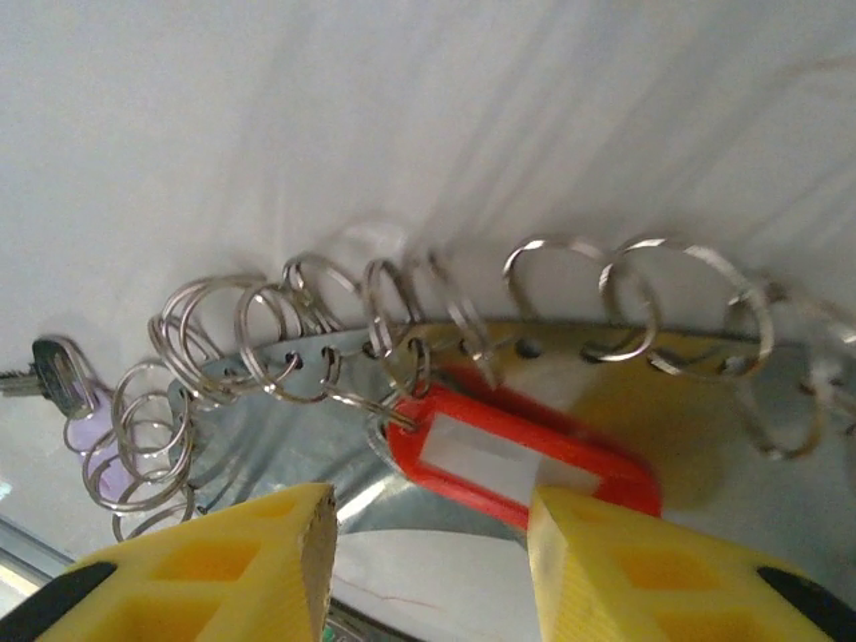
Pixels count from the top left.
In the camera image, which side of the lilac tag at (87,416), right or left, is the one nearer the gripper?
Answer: right
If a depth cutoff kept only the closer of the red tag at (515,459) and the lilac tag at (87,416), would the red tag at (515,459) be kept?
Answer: yes
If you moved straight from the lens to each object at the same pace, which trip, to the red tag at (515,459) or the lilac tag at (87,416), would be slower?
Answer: the lilac tag
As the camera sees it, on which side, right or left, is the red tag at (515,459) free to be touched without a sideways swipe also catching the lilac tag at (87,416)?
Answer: right
